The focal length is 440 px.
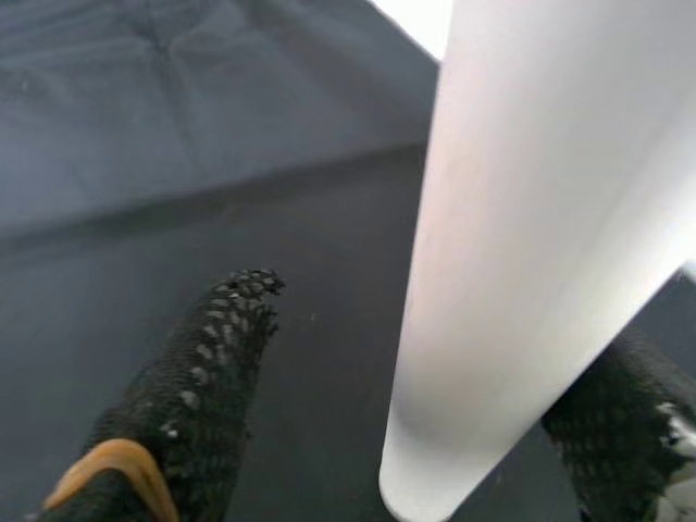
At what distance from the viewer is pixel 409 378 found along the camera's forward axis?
79 mm

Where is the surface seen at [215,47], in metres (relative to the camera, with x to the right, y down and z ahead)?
(-0.102, -0.160, 0.336)

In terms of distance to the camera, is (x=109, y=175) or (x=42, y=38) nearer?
(x=109, y=175)

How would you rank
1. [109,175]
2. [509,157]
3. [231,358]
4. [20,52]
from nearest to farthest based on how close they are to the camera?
[509,157] < [231,358] < [109,175] < [20,52]

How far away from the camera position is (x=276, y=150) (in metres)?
0.251

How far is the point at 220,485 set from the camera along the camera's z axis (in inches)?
2.51

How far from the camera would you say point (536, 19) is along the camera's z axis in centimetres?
3.9

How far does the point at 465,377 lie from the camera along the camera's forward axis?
0.068 metres

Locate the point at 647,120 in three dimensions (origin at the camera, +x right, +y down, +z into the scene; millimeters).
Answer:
(27, -12, 40)

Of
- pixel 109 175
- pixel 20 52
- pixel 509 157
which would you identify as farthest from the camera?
pixel 20 52

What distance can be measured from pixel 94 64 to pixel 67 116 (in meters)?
0.069

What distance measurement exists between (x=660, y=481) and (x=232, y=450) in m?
0.060

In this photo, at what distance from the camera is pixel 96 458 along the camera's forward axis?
53mm

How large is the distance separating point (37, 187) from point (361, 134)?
176mm

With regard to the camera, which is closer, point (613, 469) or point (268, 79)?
point (613, 469)

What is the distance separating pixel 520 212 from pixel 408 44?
1.121ft

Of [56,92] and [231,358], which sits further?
[56,92]

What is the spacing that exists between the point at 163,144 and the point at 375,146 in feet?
0.402

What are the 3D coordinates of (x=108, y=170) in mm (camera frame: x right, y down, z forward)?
(-130, -46, 236)

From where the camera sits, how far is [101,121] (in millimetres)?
266

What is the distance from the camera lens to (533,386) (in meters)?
0.066

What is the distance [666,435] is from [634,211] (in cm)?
3.2

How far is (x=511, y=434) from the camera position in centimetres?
7.7
